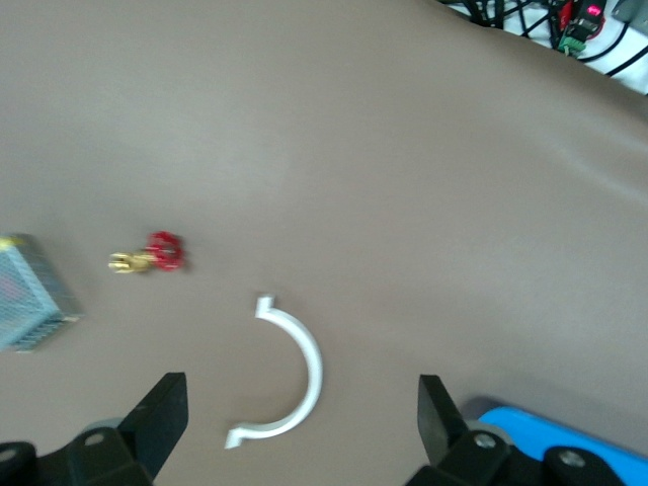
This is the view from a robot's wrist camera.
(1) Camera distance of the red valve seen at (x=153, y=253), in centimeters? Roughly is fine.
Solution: 47
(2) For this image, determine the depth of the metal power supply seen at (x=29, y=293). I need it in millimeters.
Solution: 485
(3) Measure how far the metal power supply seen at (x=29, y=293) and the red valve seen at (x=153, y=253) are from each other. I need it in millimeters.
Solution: 173
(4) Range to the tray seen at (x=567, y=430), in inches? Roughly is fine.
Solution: 19
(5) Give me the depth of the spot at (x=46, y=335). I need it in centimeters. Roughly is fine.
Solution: 51
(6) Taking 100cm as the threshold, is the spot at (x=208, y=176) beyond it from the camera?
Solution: no
